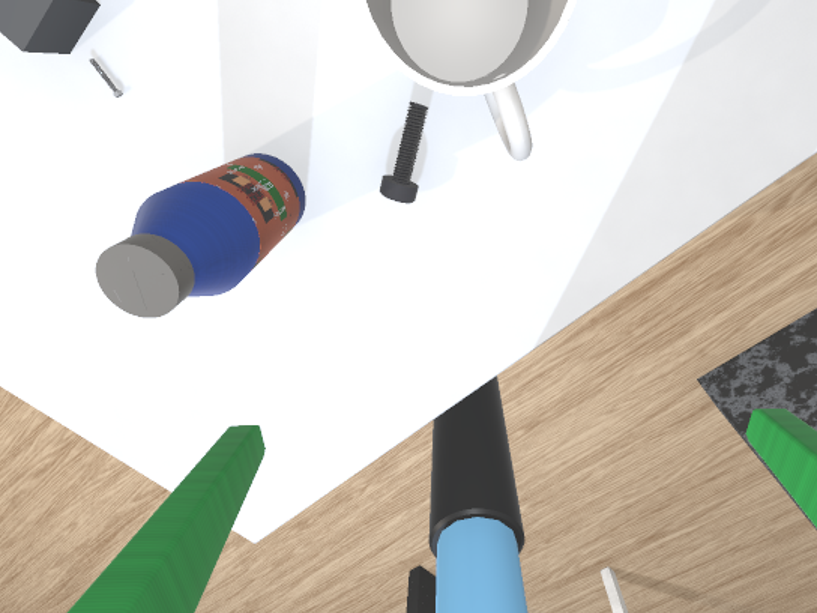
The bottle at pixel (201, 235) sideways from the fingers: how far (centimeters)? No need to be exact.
11 cm left
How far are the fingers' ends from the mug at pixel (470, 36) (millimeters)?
247 mm
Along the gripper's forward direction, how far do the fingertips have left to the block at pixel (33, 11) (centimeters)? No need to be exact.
20 cm
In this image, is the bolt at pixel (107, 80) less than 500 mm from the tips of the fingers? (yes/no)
yes
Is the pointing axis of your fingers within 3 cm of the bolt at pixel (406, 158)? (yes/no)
no
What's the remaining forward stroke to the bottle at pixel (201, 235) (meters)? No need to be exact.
0.12 m
